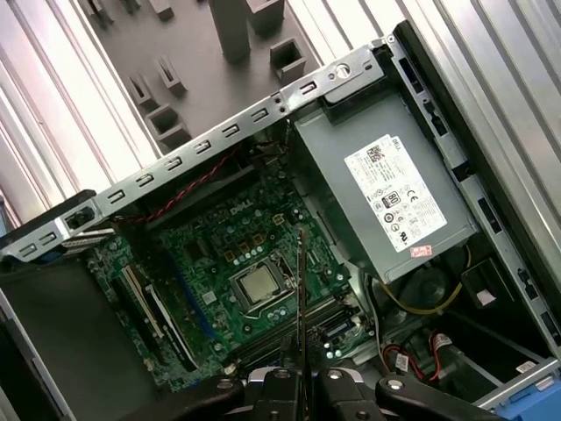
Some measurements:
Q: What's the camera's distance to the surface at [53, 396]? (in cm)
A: approx. 23.3cm
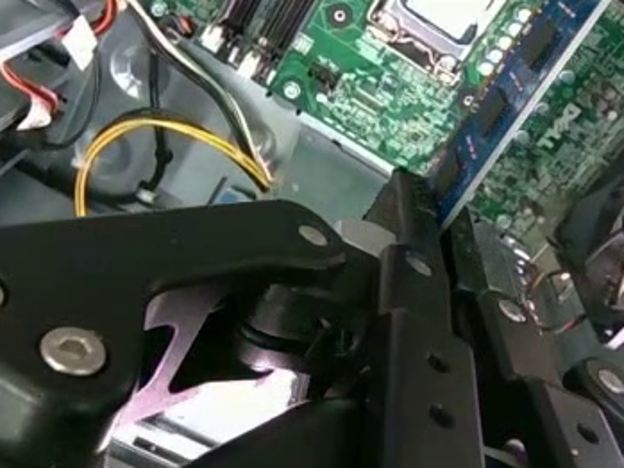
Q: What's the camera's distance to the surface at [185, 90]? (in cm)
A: approx. 36.9cm
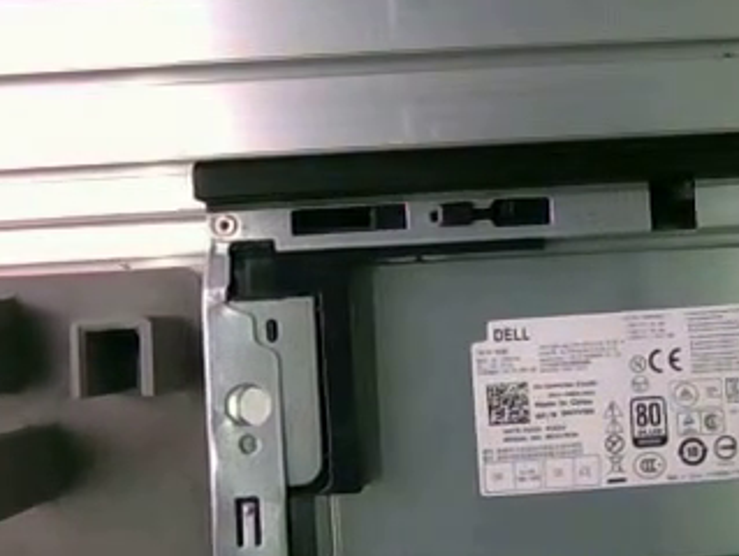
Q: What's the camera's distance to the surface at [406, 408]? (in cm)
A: approx. 22.2cm
